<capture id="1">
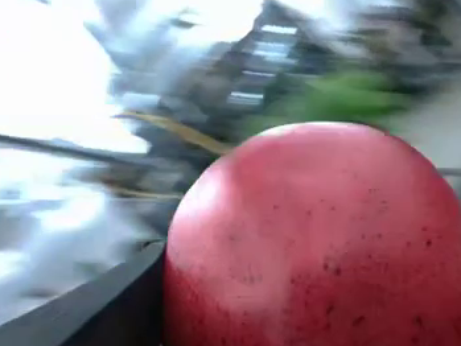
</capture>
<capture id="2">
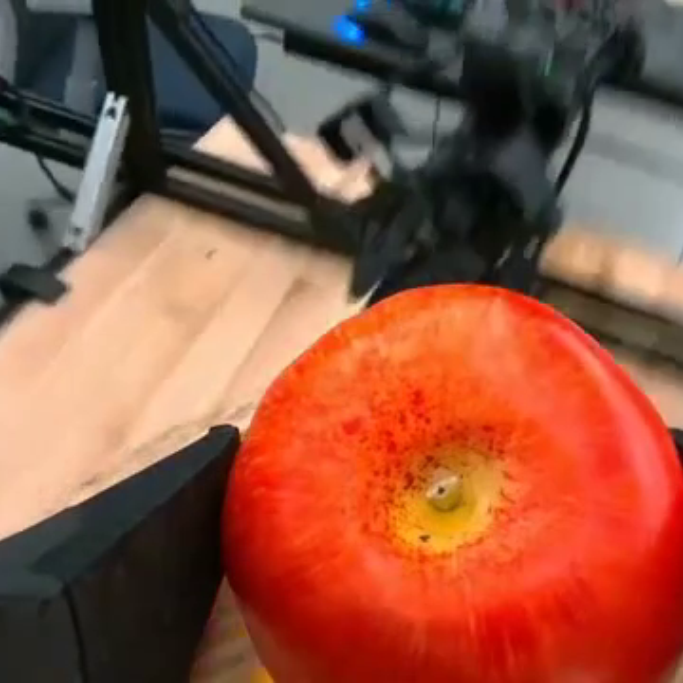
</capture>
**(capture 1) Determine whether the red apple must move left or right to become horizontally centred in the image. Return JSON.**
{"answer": "left"}

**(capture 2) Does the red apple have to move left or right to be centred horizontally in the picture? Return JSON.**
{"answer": "left"}

